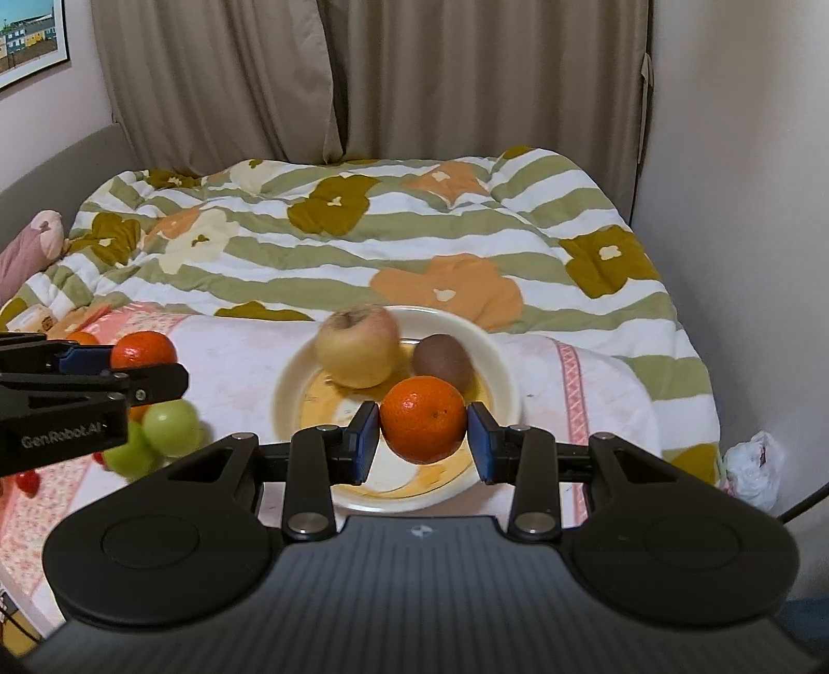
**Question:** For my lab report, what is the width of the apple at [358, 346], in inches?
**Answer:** Around 2.8 inches, I'd say.

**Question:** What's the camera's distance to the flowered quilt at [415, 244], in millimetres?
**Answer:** It's about 827 millimetres away.

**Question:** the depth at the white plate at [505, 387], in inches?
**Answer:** Close to 11.9 inches.

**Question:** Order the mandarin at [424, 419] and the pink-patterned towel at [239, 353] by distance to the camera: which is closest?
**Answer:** Going with the mandarin.

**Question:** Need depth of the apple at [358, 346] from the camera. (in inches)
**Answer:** The apple at [358, 346] sits about 11.8 inches away.

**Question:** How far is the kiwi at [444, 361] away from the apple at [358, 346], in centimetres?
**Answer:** approx 7.1 centimetres

